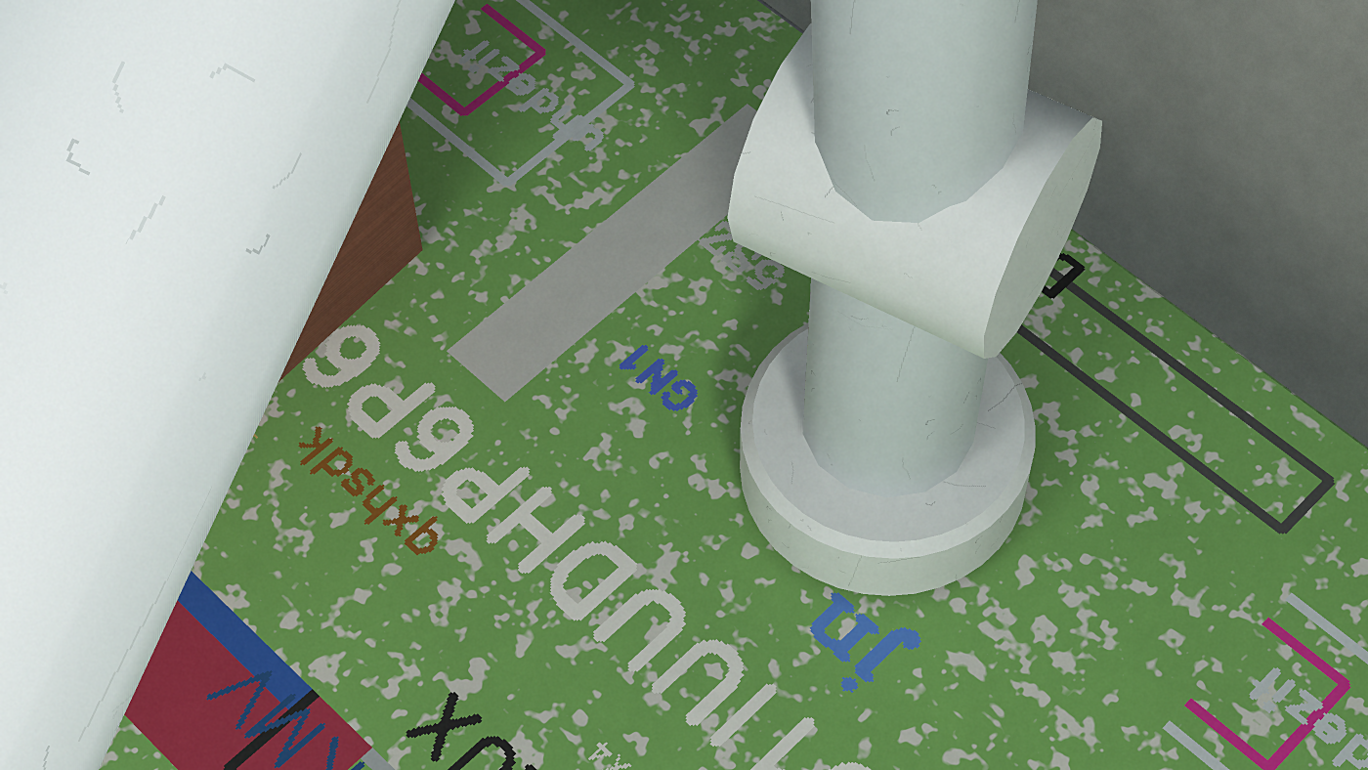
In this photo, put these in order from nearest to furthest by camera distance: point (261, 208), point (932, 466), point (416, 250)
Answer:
point (261, 208) < point (932, 466) < point (416, 250)

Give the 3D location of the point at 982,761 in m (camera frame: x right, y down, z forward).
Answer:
(0.097, 0.122, 0.803)

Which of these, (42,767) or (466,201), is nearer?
(42,767)

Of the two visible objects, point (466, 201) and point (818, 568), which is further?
point (466, 201)

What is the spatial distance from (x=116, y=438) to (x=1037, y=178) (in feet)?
1.43

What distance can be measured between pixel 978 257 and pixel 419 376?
0.28 metres

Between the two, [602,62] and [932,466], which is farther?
[602,62]

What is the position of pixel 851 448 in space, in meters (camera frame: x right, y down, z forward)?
(0.054, 0.020, 0.795)

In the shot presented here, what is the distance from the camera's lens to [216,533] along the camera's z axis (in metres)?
0.85

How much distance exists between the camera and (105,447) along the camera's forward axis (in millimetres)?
265

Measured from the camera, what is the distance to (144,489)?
27.0 centimetres

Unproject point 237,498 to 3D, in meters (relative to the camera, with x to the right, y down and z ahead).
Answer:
(-0.155, 0.039, 0.858)

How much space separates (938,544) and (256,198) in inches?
21.98

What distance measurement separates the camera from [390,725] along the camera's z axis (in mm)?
813

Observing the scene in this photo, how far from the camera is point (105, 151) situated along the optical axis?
0.26m

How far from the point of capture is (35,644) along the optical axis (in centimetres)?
26.5

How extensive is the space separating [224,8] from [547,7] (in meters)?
0.72

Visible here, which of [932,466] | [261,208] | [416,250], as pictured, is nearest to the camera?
[261,208]

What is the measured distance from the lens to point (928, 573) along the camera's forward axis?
820 mm

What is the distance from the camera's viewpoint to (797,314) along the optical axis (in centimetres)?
89.5

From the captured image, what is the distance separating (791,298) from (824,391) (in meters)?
0.12

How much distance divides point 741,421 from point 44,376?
0.58 meters

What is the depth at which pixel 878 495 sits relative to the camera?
81.6 centimetres
